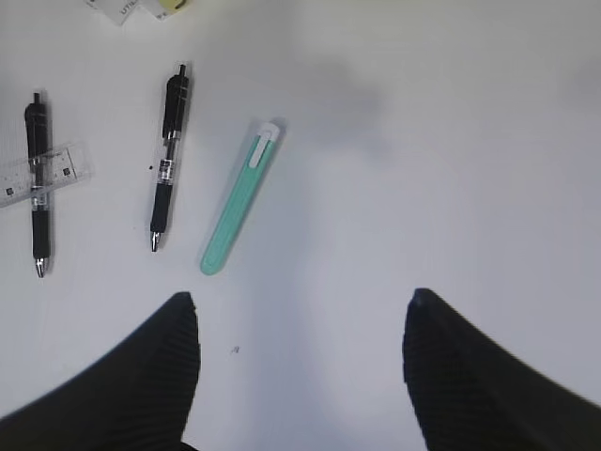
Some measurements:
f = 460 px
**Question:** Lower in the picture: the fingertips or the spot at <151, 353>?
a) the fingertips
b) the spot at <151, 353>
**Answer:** b) the spot at <151, 353>

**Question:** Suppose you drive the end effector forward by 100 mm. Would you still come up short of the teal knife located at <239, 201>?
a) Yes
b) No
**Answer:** a) Yes

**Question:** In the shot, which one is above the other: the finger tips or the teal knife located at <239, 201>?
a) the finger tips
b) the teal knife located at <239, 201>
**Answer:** b) the teal knife located at <239, 201>

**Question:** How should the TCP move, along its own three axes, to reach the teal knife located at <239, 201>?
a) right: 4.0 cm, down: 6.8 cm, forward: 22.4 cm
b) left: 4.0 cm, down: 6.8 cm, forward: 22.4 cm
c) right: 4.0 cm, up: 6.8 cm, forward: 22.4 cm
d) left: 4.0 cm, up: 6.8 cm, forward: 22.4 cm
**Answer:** b) left: 4.0 cm, down: 6.8 cm, forward: 22.4 cm

